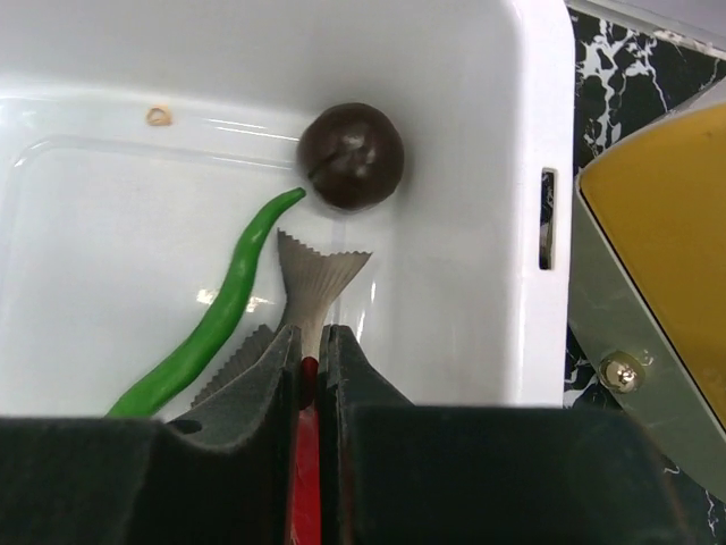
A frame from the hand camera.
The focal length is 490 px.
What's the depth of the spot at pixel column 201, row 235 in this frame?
Approximately 29.2 cm.
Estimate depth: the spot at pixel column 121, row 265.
It's roughly 28.1 cm from the lens.
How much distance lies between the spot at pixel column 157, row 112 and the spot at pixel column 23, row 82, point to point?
They're about 7.3 cm apart.
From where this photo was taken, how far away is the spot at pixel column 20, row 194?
Maybe 27.2 cm.
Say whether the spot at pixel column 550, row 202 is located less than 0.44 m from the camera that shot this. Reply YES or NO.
YES
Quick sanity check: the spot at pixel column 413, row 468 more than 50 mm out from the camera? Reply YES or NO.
NO
